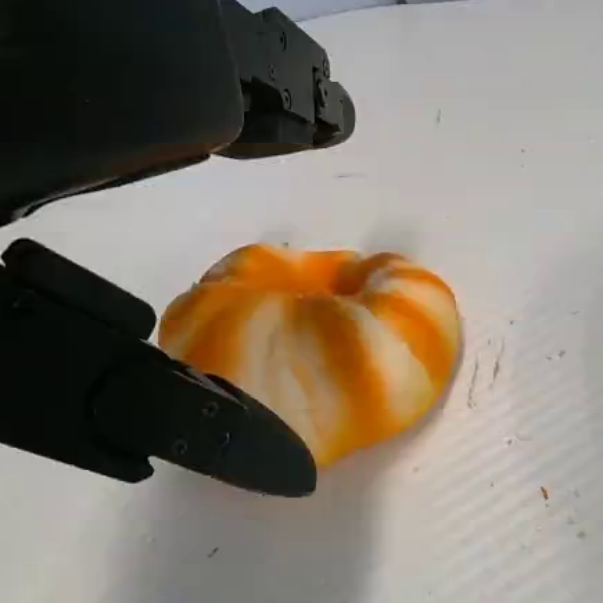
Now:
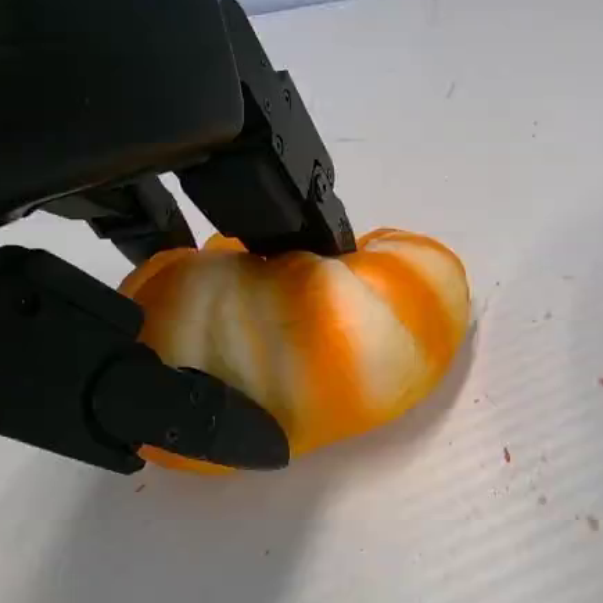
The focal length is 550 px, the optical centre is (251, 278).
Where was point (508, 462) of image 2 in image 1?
[545, 499]
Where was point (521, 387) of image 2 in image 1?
[547, 426]
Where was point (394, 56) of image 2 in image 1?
[376, 80]
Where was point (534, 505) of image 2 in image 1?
[574, 541]
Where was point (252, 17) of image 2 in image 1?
hidden
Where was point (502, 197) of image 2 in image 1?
[502, 232]
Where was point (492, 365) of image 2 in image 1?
[518, 406]
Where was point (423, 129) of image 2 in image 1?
[417, 161]
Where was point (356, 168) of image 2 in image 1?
[360, 207]
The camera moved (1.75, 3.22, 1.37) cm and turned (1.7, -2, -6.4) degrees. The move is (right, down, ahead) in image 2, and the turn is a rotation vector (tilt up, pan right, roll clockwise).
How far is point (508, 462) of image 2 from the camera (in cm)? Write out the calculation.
In image 1: (545, 499)
Lens distortion: small
Without the rotation = (545, 499) rotated by (-1.7, 2, 6.4) degrees = (546, 556)
Parallax in y = 556 - 462 = 94 px
Pixels from centre = 556 - 278 = 278 px
Depth = (focal length · move down - pixels from centre · move ahead) / parallax = (550 · 3.22 - 278 · 1.37) / 94 = (1771 - 380.86) / 94 = 1390.14 / 94 = 14.8 cm
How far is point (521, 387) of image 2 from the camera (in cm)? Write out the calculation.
In image 1: (547, 426)
Lens distortion: small
Without the rotation = (547, 426) rotated by (-1.7, 2, 6.4) degrees = (555, 481)
Parallax in y = 481 - 387 = 94 px
Pixels from centre = 481 - 278 = 203 px
Depth = (focal length · move down - pixels from centre · move ahead) / parallax = (550 · 3.22 - 203 · 1.37) / 94 = (1771 - 278.11) / 94 = 1492.89 / 94 = 15.9 cm
